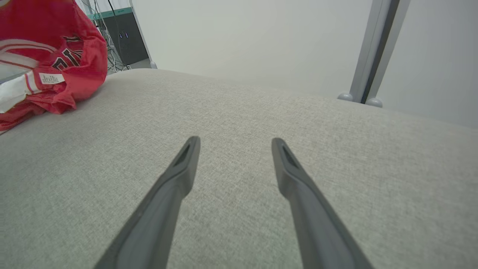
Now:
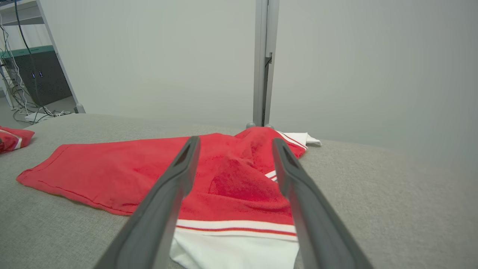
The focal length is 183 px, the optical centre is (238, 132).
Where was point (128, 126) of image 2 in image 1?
[189, 83]
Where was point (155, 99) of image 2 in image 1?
[224, 58]
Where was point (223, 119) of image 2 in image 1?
[305, 87]
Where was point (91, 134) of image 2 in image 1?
[147, 90]
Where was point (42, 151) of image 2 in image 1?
[93, 105]
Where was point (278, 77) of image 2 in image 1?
[410, 24]
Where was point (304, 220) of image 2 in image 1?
on the gripper
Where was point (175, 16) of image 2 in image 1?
out of view
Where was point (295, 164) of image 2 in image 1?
on the gripper
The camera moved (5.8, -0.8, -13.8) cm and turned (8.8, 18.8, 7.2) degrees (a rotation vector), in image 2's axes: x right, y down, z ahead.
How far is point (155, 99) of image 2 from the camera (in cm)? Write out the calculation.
In image 1: (224, 58)
Lens distortion: small
Without the rotation = (224, 58) rotated by (-8.8, -18.8, -7.2) degrees = (154, 90)
Shift in y = 90 - 99 = -9 px, too small to triangulate
Estimated depth ≈ 81.5 cm
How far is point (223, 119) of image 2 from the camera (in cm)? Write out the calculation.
In image 1: (305, 87)
Lens distortion: small
Without the rotation = (305, 87) rotated by (-8.8, -18.8, -7.2) degrees = (237, 114)
Shift in x = 237 - 223 = 14 px
Pixels from centre = 237 - 238 = -1 px
Depth = (focal length · move right - pixels from centre · move ahead) / shift = (183 · 5.8 - (-1) · (-13.8)) / 14 = (1061.4 - 13.8) / 14 = 1047.6 / 14 = 74.8 cm
